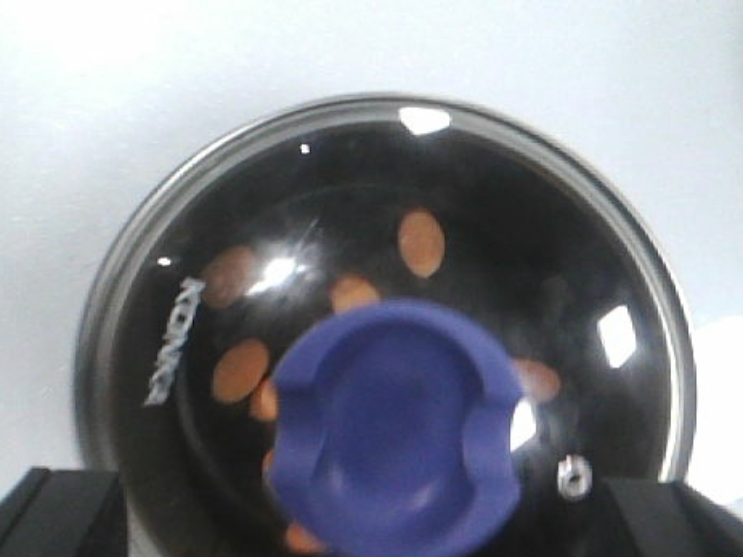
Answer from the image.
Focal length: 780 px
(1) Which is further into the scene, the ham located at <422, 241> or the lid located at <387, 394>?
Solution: The ham.
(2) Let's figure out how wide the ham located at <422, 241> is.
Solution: Around 1.8 centimetres.
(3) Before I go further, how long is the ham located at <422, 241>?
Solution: Around 2.6 centimetres.
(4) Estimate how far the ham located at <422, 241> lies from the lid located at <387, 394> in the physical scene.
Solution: Around 13.4 centimetres.
